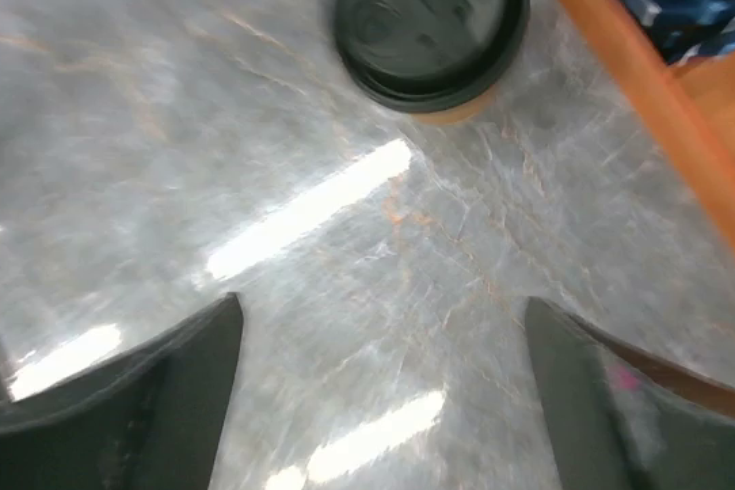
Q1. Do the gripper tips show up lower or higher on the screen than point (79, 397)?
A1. In the photo, the gripper tips appear higher than point (79, 397).

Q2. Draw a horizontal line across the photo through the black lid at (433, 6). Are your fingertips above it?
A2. No.

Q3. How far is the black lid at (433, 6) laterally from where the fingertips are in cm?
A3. Measured sideways from the fingers, the position of the black lid at (433, 6) is 2.1 centimeters right.

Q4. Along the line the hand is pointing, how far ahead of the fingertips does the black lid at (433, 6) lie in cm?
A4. The axial distance from the jaws to the black lid at (433, 6) is 13.2 centimeters.

